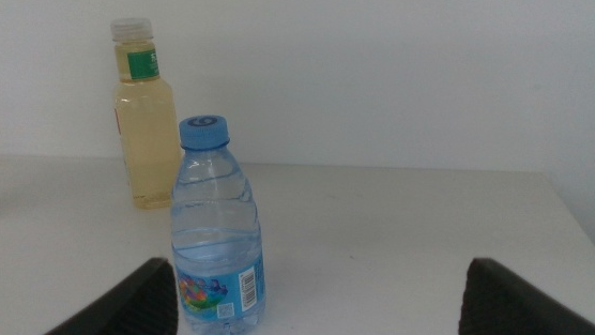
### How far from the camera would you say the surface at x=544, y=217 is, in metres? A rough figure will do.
0.52 m

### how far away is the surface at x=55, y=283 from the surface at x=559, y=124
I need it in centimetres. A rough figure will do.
58 cm

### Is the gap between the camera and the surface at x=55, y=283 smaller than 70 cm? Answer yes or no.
yes

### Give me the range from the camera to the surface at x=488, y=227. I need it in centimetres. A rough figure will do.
50 cm

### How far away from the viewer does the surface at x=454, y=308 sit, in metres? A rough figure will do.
0.39 m

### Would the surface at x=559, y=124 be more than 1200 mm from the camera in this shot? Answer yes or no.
no

